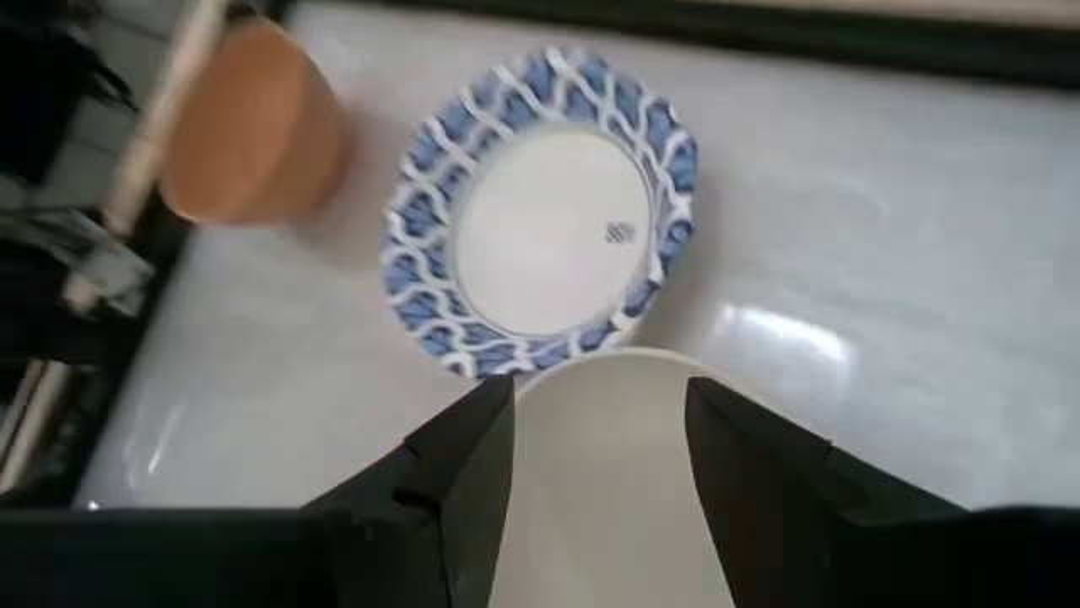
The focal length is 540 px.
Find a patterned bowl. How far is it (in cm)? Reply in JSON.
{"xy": [542, 227], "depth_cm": 34.0}
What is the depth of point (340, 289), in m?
0.417
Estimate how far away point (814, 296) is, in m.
0.258
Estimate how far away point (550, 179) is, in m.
0.344
